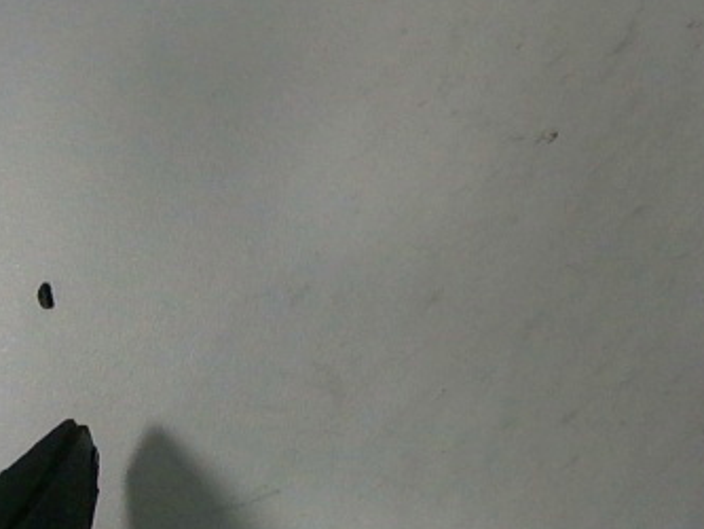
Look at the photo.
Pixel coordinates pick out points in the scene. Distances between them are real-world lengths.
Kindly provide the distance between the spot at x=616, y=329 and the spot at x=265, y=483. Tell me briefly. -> roughly 5 centimeters
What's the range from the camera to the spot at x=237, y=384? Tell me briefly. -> 11 centimeters, roughly.
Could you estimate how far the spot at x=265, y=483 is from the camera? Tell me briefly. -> Close to 11 centimeters.
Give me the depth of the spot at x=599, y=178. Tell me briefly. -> About 11 centimeters.
